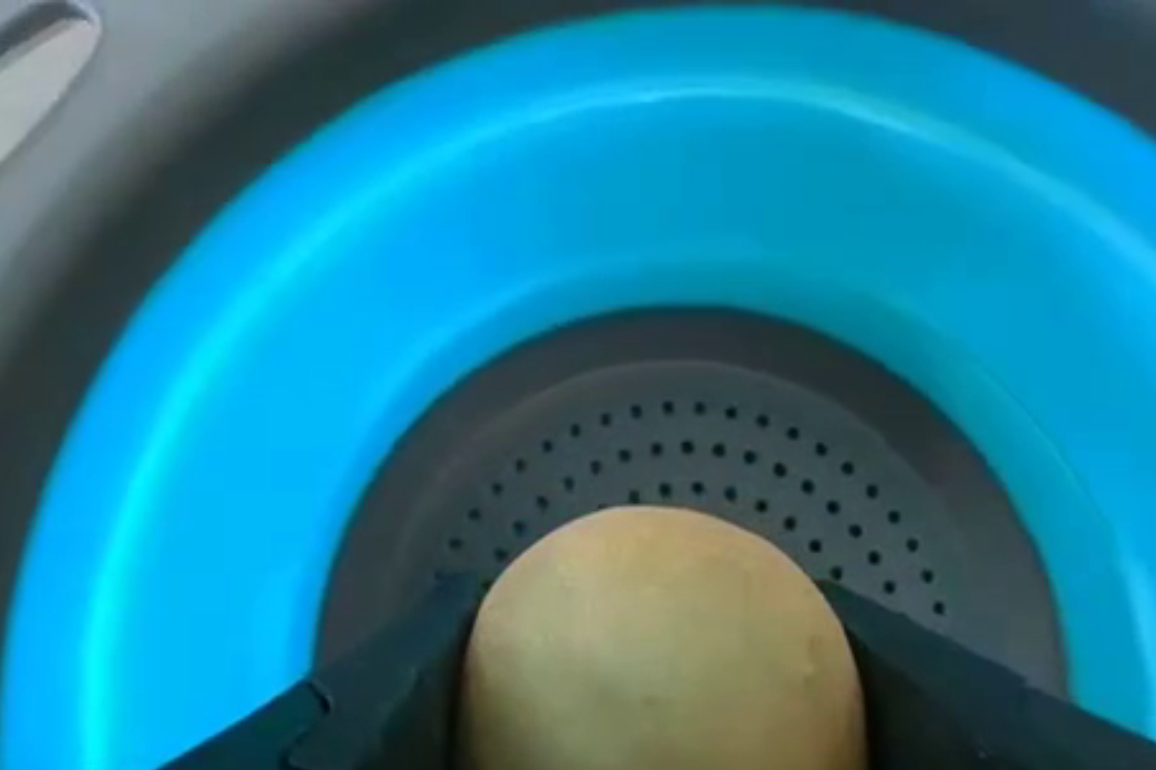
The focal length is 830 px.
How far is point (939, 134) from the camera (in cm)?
12.4
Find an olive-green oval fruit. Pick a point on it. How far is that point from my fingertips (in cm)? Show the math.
Where the fingertips would meet: pixel (641, 612), depth ≈ 11.0 cm
Olive-green oval fruit: pixel (663, 725), depth ≈ 7.8 cm
Forward = object depth − fingertip depth = 7.8 − 11.0 = -3.2 cm
Right of the fingertips ≈ -0.1 cm
Down from the fingertips ≈ 0.5 cm
Total distance = √(forward² + right² + down²) = √((-3.2)² + (-0.1)² + 0.5²) = 3.2 cm
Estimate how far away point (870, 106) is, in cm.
12.4
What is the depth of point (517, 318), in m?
0.15
